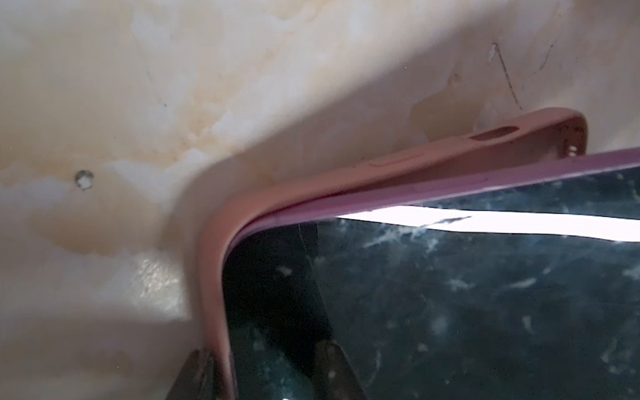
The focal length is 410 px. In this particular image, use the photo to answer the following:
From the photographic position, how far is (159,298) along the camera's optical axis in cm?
9.0

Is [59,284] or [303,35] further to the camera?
[303,35]

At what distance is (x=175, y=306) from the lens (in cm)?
9.4

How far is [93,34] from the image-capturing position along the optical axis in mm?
68

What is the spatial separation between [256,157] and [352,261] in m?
0.032

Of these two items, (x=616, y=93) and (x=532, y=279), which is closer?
(x=532, y=279)

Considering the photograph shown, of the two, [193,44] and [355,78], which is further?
[355,78]

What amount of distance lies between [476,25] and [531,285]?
0.271 feet

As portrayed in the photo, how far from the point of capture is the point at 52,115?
0.219 ft

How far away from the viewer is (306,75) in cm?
10.2

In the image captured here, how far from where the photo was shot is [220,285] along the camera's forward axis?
87mm

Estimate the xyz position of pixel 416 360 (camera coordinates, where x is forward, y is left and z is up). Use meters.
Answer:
(0.108, -0.022, -0.035)

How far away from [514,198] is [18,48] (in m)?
0.105

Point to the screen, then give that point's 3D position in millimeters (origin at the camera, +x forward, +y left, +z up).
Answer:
(462, 312), at (107, -33, -24)

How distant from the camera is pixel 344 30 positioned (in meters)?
0.107

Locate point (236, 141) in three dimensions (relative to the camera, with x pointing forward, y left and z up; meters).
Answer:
(0.093, 0.020, 0.013)

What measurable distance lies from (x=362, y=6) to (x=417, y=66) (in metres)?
0.029

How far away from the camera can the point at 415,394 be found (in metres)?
0.111
